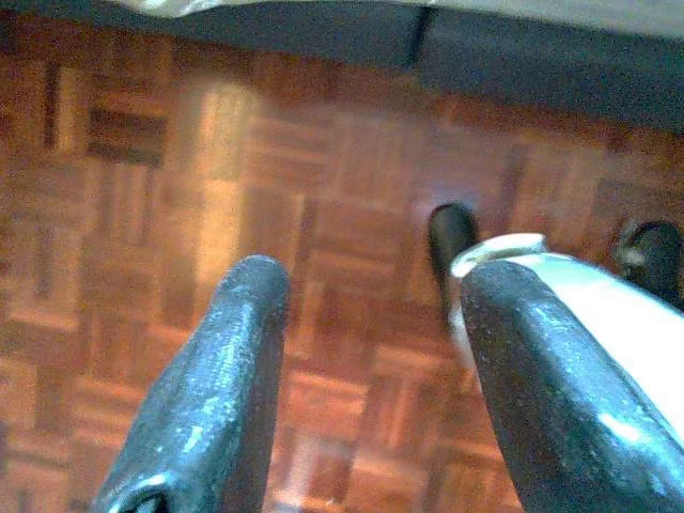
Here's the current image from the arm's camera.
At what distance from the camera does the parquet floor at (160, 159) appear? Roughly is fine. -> Roughly 660 mm.
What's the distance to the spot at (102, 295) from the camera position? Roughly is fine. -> Roughly 708 mm.
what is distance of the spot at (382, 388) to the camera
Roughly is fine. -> Roughly 696 mm.
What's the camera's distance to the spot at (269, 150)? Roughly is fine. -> Roughly 643 mm.
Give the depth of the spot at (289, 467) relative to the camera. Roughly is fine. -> Roughly 737 mm.
